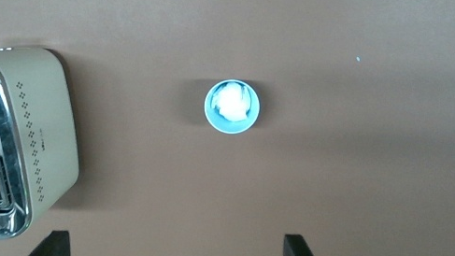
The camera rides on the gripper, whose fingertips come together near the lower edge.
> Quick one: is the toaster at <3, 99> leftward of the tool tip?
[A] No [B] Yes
B
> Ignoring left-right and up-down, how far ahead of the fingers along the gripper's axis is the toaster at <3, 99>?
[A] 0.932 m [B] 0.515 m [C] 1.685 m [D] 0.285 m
D
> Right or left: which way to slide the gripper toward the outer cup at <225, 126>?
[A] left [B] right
B
